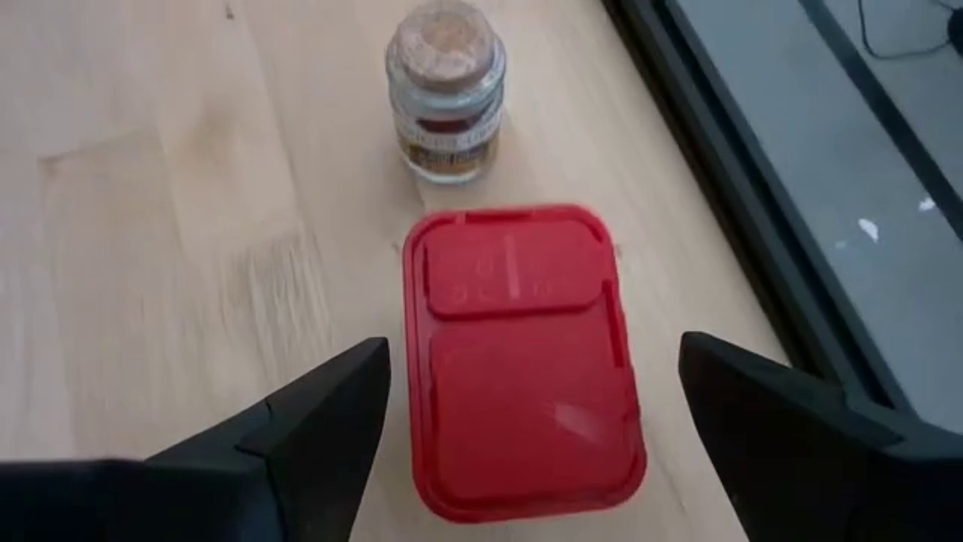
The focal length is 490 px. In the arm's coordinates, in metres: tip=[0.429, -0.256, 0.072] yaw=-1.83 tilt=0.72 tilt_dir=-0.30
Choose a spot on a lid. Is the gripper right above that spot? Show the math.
Lid: pixel (530, 450)
Spot straight below the gripper: (530, 356)
Offset right in the image ~ -0.002 m
Offset up in the image ~ -0.020 m
Image right, in the arm's axes = (cos(yaw), sin(yaw)) = (cos(-1.83), sin(-1.83)) = (-0.256, -0.967)
Image up, in the arm's axes = (-sin(yaw), cos(yaw)) = (0.967, -0.256)
Move = offset right * image right + offset up * image up = -0.002 * (-0.256, -0.967) + (-0.020) * (0.967, -0.256) = (-0.019, 0.007) m
Target = tip + move = (0.429, -0.256) + (-0.019, 0.007) = (0.410, -0.249) m
Distance to move = sqrt((-0.019)**2 + 0.007**2) = 0.02025 m
Lined up (within 0.02 m)? 0.02025 >= 0.02, so no
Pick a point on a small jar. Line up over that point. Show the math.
Small jar: pixel (446, 50)
Spot straight below the gripper: (530, 356)
Offset right in the image ~ -0.022 m
Offset up in the image ~ 0.095 m
Image right, in the arm's axes = (cos(yaw), sin(yaw)) = (cos(-1.83), sin(-1.83)) = (-0.256, -0.967)
Image up, in the arm's axes = (-sin(yaw), cos(yaw)) = (0.967, -0.256)
Move = offset right * image right + offset up * image up = -0.022 * (-0.256, -0.967) + 0.095 * (0.967, -0.256) = (0.097, -0.003) m
Target = tip + move = (0.429, -0.256) + (0.097, -0.003) = (0.526, -0.259) m
Distance to move = sqrt(0.097**2 + (-0.003)**2) = 0.097 m
Lined up to begin with (within 0.02 m)? 0.097 >= 0.02, so no
